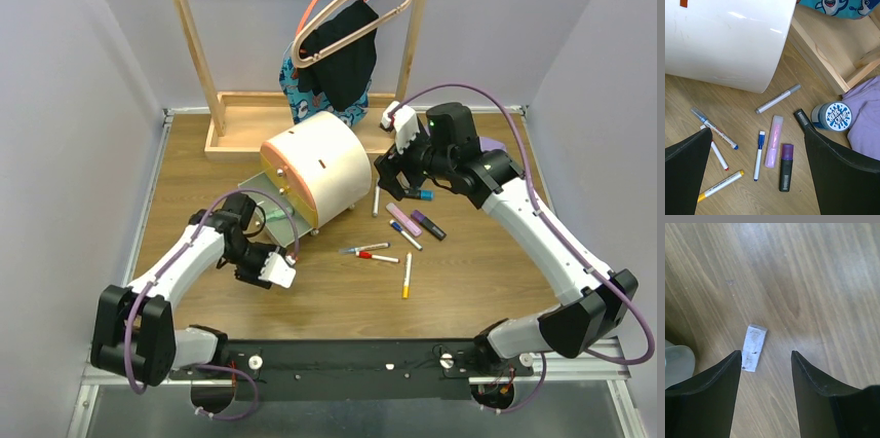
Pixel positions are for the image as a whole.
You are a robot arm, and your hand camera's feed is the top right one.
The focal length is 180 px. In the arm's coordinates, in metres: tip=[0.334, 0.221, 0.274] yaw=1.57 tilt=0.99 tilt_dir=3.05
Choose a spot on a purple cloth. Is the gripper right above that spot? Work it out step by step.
Purple cloth: at (879, 125)
Where the gripper would land: (745, 129)
Error right in the image ≈ 0.315 m
Error up in the image ≈ 0.006 m
Image right, in the arm's axes = (cos(yaw), sin(yaw)) = (cos(1.57), sin(1.57)) = (0.001, 1.000)
Image up, in the arm's axes = (-sin(yaw), cos(yaw)) = (-1.000, 0.001)
Move = error right · image right + error up · image up = 0.315 · (0.001, 1.000) + 0.006 · (-1.000, 0.001) = (-0.006, 0.315) m
Goal = tip + move = (0.334, 0.221) + (-0.006, 0.315) = (0.328, 0.536) m
Distance to move = √((-0.006)² + 0.315²) = 0.315 m
Lined up (within 0.02 m)? 0.315 ≥ 0.02, so no
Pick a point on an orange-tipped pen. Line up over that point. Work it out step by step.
Orange-tipped pen: at (720, 185)
Where the gripper would land: (745, 129)
Error right in the image ≈ -0.054 m
Error up in the image ≈ -0.121 m
Image right, in the arm's axes = (cos(yaw), sin(yaw)) = (cos(1.57), sin(1.57)) = (0.001, 1.000)
Image up, in the arm's axes = (-sin(yaw), cos(yaw)) = (-1.000, 0.001)
Move = error right · image right + error up · image up = -0.054 · (0.001, 1.000) + (-0.121) · (-1.000, 0.001) = (0.121, -0.054) m
Goal = tip + move = (0.334, 0.221) + (0.121, -0.054) = (0.455, 0.167) m
Distance to move = √(0.121² + (-0.054)²) = 0.133 m
Lined up before the move (within 0.02 m)? 0.133 ≥ 0.02, so no
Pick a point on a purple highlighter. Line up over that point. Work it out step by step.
Purple highlighter: at (785, 168)
Where the gripper would land: (745, 129)
Error right in the image ≈ 0.089 m
Error up in the image ≈ -0.088 m
Image right, in the arm's axes = (cos(yaw), sin(yaw)) = (cos(1.57), sin(1.57)) = (0.001, 1.000)
Image up, in the arm's axes = (-sin(yaw), cos(yaw)) = (-1.000, 0.001)
Move = error right · image right + error up · image up = 0.089 · (0.001, 1.000) + (-0.088) · (-1.000, 0.001) = (0.088, 0.089) m
Goal = tip + move = (0.334, 0.221) + (0.088, 0.089) = (0.422, 0.310) m
Distance to move = √(0.088² + 0.089²) = 0.125 m
Lined up before the move (within 0.02 m)? 0.125 ≥ 0.02, so no
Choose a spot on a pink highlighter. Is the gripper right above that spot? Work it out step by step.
Pink highlighter: at (773, 147)
Where the gripper would land: (745, 129)
Error right in the image ≈ 0.060 m
Error up in the image ≈ -0.040 m
Image right, in the arm's axes = (cos(yaw), sin(yaw)) = (cos(1.57), sin(1.57)) = (0.001, 1.000)
Image up, in the arm's axes = (-sin(yaw), cos(yaw)) = (-1.000, 0.001)
Move = error right · image right + error up · image up = 0.060 · (0.001, 1.000) + (-0.040) · (-1.000, 0.001) = (0.040, 0.060) m
Goal = tip + move = (0.334, 0.221) + (0.040, 0.060) = (0.374, 0.281) m
Distance to move = √(0.040² + 0.060²) = 0.072 m
Lined up (within 0.02 m)? 0.072 ≥ 0.02, so no
